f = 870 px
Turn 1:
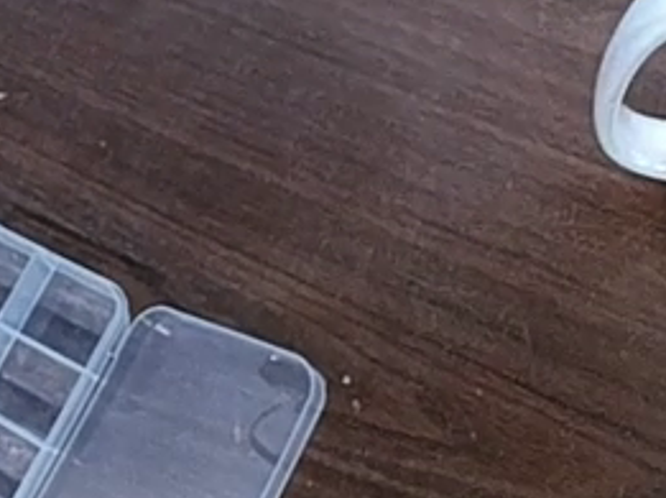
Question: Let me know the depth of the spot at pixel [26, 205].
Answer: 26.8 cm

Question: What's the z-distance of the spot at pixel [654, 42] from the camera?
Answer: 19.6 cm

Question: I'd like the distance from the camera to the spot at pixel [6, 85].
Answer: 28.1 cm

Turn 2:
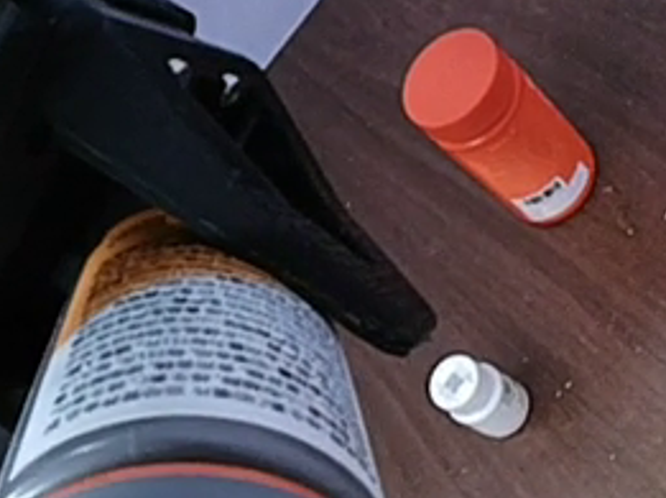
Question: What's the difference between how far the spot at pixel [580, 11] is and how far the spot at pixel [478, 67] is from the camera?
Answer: 11.5 cm

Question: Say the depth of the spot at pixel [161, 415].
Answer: 9.2 cm

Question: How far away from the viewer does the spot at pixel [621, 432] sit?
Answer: 37.6 cm

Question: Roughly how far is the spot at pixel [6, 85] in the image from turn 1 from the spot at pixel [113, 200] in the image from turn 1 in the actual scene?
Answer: 6.0 cm

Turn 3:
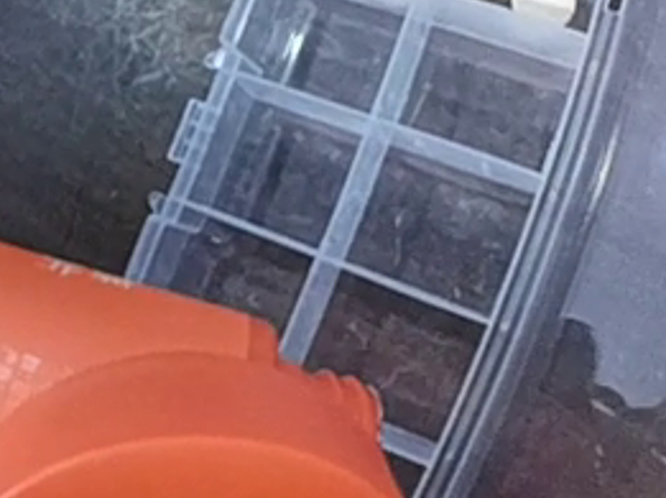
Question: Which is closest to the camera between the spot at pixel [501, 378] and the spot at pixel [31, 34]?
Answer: the spot at pixel [501, 378]

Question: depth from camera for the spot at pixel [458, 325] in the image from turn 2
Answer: 46.1 cm

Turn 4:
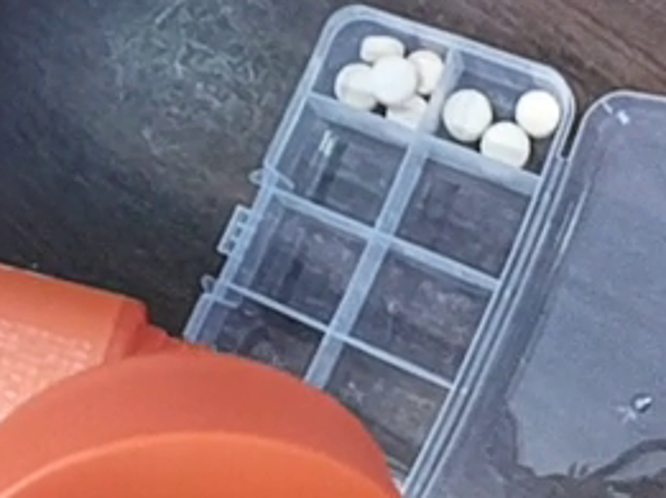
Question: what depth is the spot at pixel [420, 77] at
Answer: 21.8 cm

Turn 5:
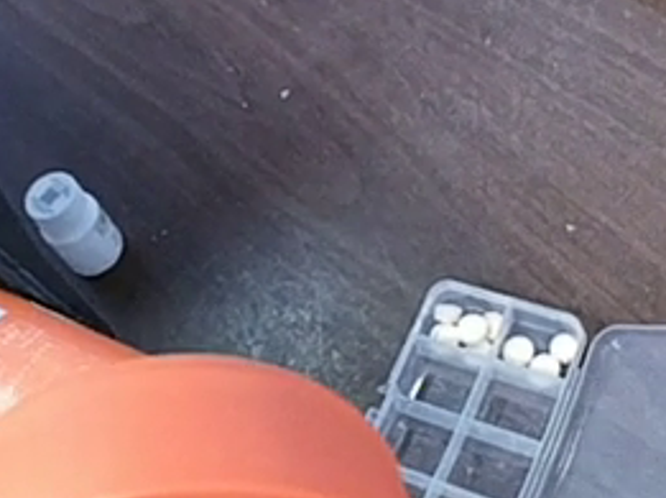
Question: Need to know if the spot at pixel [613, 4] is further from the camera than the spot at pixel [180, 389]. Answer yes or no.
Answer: yes

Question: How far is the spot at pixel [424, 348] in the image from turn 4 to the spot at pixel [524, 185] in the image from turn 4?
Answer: 4.6 cm

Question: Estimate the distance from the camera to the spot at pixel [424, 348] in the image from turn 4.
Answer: 21.0 cm

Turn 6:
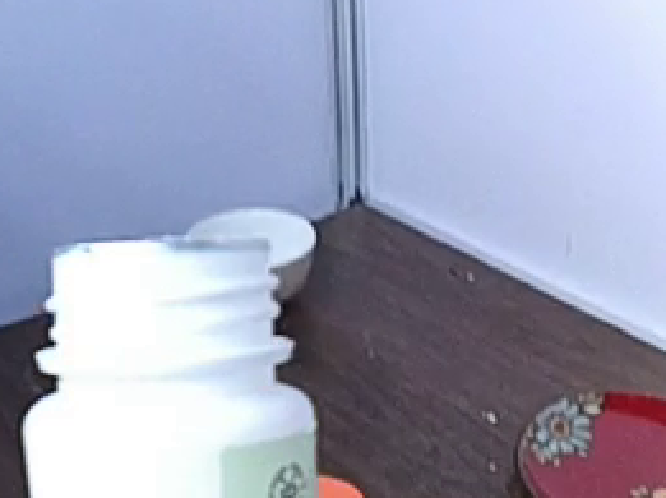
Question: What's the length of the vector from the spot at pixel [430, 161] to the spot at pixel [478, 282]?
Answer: 16.1 cm

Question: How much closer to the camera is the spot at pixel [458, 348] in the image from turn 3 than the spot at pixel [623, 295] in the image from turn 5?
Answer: 18.1 cm

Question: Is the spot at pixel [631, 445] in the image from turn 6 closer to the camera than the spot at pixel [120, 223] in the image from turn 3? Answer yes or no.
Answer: no

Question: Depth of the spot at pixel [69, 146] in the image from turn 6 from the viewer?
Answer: 80.2 cm

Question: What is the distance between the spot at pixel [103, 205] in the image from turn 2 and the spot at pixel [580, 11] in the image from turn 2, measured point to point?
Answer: 40.0 cm

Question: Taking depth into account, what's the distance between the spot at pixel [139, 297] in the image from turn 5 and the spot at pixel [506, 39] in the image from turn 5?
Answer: 21.8 cm

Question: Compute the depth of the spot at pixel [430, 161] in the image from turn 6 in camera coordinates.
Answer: 92.6 cm

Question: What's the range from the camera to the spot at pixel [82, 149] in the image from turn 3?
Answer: 17.8 cm

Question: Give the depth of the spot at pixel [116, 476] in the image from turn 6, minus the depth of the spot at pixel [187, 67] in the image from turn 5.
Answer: -38.7 cm

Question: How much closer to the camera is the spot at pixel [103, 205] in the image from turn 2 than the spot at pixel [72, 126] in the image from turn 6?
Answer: 63.2 cm

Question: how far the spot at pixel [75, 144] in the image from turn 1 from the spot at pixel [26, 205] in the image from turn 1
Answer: 2.6 cm

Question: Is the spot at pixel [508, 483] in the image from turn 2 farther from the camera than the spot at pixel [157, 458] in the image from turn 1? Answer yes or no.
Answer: yes

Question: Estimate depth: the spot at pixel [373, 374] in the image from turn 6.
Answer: 69.8 cm

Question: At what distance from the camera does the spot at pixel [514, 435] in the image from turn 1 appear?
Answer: 25.3 cm

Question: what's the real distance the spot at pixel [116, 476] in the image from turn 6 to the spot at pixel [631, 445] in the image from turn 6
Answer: 58.5 cm

